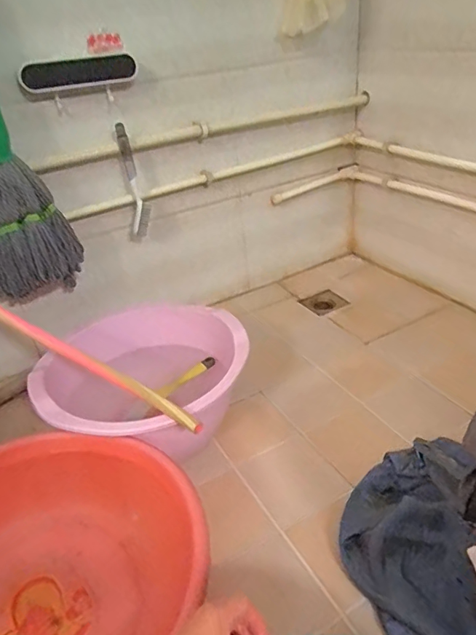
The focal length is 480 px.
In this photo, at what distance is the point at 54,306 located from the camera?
115.4 cm

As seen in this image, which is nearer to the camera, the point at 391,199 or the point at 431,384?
the point at 431,384

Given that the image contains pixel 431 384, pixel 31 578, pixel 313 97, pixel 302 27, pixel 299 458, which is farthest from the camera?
pixel 313 97

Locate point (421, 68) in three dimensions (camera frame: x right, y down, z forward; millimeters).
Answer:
(445, -604, 1161)

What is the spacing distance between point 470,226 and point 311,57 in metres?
0.57

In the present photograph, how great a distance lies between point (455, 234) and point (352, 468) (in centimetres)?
68.3

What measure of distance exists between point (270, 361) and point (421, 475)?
1.490ft

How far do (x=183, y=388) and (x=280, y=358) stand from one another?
11.15 inches

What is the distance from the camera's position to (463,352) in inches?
42.76

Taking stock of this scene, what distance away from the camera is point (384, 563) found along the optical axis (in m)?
0.65

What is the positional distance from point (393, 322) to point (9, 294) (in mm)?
923

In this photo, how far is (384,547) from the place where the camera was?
660mm

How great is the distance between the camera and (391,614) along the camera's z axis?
612 mm

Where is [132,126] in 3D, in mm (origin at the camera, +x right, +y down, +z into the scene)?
(-249, -449, 1123)

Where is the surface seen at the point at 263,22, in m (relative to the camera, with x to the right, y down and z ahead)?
(0.057, -0.666, 1.079)

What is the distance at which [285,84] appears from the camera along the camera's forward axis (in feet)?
3.86

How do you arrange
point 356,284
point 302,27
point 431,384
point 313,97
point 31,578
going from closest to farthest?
point 31,578 → point 431,384 → point 302,27 → point 313,97 → point 356,284

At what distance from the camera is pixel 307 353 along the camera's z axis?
3.680ft

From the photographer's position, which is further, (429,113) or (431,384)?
(429,113)

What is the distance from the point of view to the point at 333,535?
72.5 cm

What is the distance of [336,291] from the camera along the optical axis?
1.40 m

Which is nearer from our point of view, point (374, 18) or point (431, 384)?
point (431, 384)

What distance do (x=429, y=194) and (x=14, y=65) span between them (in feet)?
3.20
